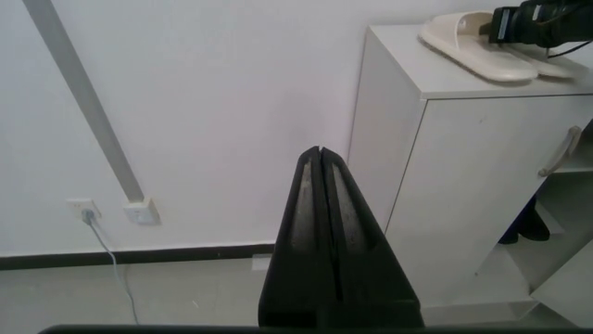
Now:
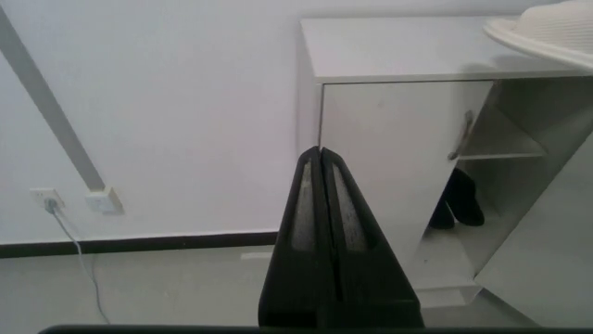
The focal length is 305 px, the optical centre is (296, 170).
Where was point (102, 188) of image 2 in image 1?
[141, 199]
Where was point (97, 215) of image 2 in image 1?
[134, 226]
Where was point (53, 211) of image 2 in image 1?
[89, 222]
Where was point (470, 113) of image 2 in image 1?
[575, 129]
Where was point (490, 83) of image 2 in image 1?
out of view
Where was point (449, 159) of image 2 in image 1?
[540, 175]
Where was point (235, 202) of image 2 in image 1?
[276, 213]
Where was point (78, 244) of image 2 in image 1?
[112, 254]
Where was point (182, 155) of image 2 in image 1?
[227, 165]
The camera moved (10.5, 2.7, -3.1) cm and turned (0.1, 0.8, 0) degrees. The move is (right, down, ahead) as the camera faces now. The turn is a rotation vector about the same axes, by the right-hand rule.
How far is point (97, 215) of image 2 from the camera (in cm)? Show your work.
Match in image 1: (134, 226)
Lens distortion: small
With the camera's turn undone = (134, 226) rotated by (-0.1, -0.8, 0) degrees = (128, 227)
Shift in x = 128 - 97 = 31 px
Pixels from centre = 128 - 296 = -168 px
Depth = (focal length · move right - pixels from centre · move ahead) / shift = (305 · 10.5 - (-168) · (-3.1)) / 31 = (3202.5 - 520.8) / 31 = 2681.7 / 31 = 86.5 cm
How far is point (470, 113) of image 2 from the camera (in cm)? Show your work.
Match in image 1: (575, 129)
Lens distortion: small
With the camera's turn undone = (575, 129) rotated by (-0.1, -0.8, 0) degrees = (567, 130)
Shift in x = 567 - 470 = 97 px
Pixels from centre = 567 - 296 = 271 px
Depth = (focal length · move right - pixels from centre · move ahead) / shift = (305 · 10.5 - 271 · (-3.1)) / 97 = (3202.5 - (-840.1)) / 97 = 4042.6 / 97 = 41.7 cm
